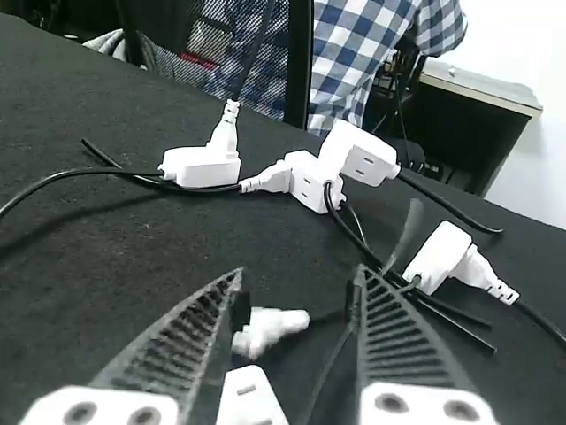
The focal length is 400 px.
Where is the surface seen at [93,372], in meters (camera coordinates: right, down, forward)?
(-0.067, 0.060, 0.147)

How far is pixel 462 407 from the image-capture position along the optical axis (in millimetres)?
74

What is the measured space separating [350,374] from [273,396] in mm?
42

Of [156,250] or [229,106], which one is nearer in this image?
[156,250]

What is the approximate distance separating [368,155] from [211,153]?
105 mm

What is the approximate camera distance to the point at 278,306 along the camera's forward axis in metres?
0.194

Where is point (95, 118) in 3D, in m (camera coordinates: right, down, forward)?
(-0.146, -0.072, 0.324)

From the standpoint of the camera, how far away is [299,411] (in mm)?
152

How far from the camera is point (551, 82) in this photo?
1.171 m

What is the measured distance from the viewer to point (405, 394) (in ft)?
0.245

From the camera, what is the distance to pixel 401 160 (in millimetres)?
900

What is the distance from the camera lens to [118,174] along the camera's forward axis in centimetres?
24.4

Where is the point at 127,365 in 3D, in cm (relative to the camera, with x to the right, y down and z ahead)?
(-3.1, 3.2, 8.3)

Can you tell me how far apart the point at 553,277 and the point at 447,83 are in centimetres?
99.9

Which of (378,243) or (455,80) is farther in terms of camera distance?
(455,80)

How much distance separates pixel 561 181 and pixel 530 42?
422 mm

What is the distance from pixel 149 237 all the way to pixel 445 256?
16.2cm

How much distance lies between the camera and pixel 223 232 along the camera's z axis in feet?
0.769

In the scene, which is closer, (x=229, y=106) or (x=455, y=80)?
(x=229, y=106)

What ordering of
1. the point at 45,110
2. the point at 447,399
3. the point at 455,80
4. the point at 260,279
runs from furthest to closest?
the point at 455,80 > the point at 45,110 > the point at 260,279 > the point at 447,399

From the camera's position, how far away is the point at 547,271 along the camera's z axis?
0.917ft

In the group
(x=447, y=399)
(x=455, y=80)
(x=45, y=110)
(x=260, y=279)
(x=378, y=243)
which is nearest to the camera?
(x=447, y=399)

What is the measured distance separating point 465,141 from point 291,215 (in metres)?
1.185
